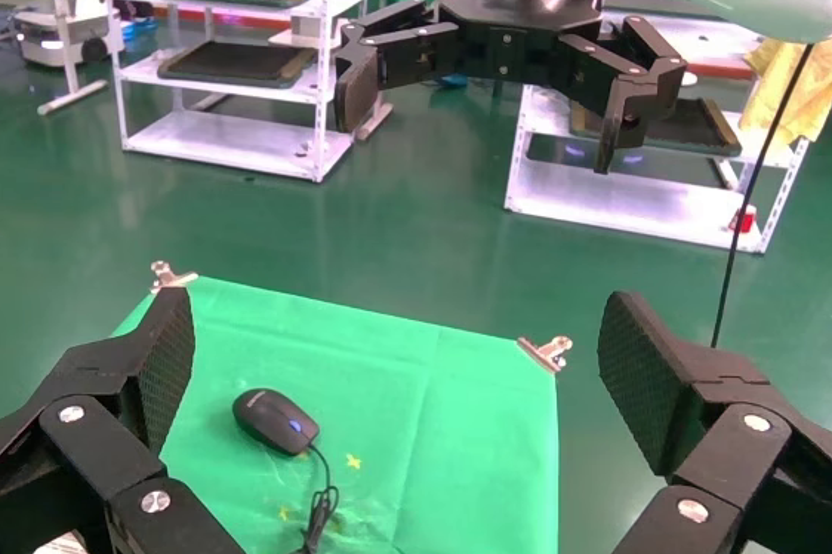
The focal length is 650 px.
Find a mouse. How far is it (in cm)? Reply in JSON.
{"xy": [274, 421], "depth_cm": 72.6}
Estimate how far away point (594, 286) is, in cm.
203.5
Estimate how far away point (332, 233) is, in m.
2.238
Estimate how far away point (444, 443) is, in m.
0.754
